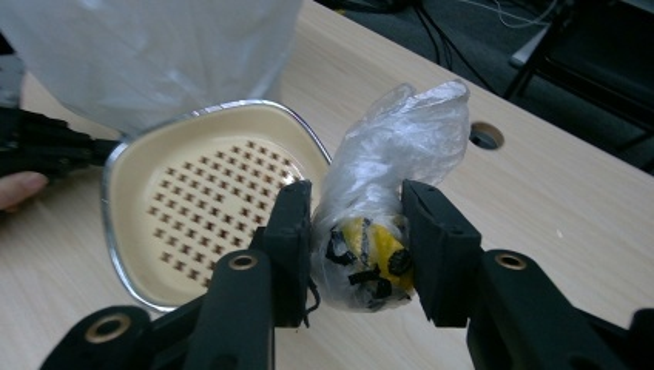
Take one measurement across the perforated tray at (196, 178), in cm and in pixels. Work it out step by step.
True size ≈ 15.0 cm
Opposite edges: (111, 258), (294, 114)
Size in the image = √((294 - 111)² + (258 - 114)²) = 233 px
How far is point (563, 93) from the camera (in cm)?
137.0
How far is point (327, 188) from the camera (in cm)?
11.5
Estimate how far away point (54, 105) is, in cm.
40.9
